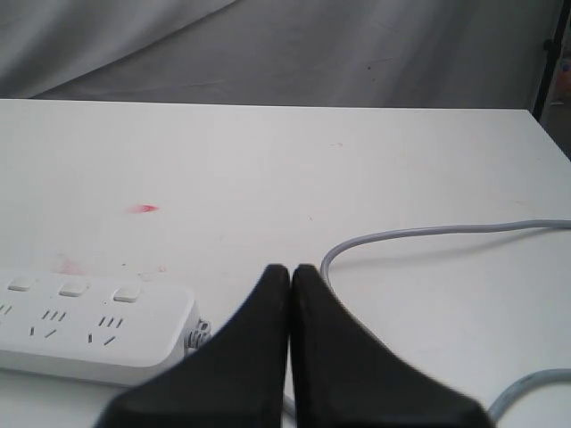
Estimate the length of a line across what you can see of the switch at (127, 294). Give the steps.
Real size ≈ 1.8 cm
Endpoints: (114, 293), (137, 296)
Size in the image = √((137 - 114)² + (296 - 293)²) = 23 px
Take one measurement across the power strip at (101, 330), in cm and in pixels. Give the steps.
Real size ≈ 7.1 cm
Endpoints: (97, 381), (106, 279)
Size in the image = √((106 - 97)² + (381 - 279)²) = 102 px
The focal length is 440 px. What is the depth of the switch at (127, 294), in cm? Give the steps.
Distance = focal length · real size / size in the image = 440 · 1.8 / 23 = 34.4 cm
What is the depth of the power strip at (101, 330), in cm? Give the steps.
Distance = focal length · real size / size in the image = 440 · 7.1 / 102 = 30.6 cm
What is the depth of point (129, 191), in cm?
49.5
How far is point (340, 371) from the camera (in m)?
0.066
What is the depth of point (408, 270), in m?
0.385
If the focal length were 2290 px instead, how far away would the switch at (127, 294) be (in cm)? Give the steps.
Distance = focal length · real size / size in the image = 2290 · 1.8 / 23 = 179.2 cm
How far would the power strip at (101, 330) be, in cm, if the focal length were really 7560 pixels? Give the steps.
Distance = focal length · real size / size in the image = 7560 · 7.1 / 102 = 526.2 cm
